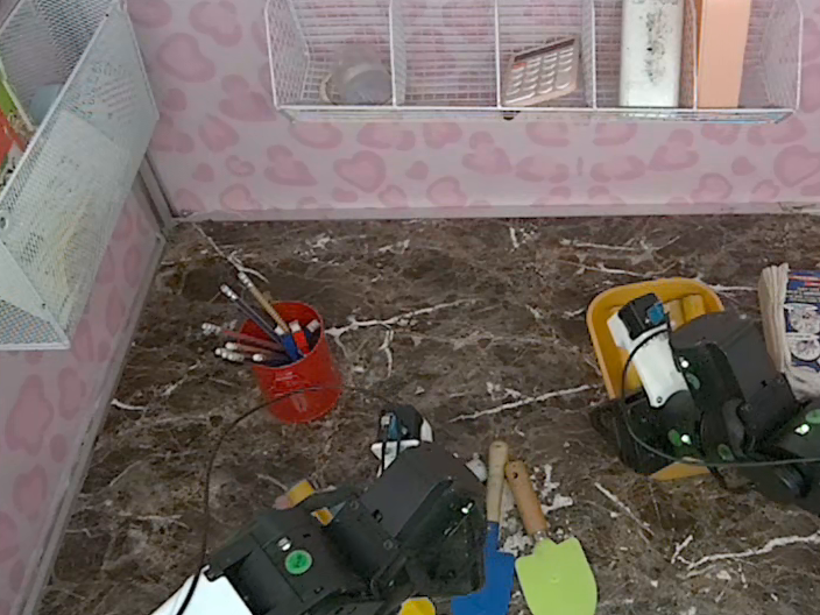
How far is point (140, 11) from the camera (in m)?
1.027
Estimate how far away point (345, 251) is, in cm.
120.1
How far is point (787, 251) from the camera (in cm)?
119.3
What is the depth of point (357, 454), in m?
0.994
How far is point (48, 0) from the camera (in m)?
0.917
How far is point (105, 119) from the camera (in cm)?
94.2
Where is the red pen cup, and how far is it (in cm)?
(302, 390), 106.8 cm
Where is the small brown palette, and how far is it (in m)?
(536, 75), 0.965 m
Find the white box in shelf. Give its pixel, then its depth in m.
(651, 9), 0.932 m
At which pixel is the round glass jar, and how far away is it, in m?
(351, 83), 0.948 m
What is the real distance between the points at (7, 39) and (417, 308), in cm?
53.3
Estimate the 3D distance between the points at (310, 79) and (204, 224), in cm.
34.7
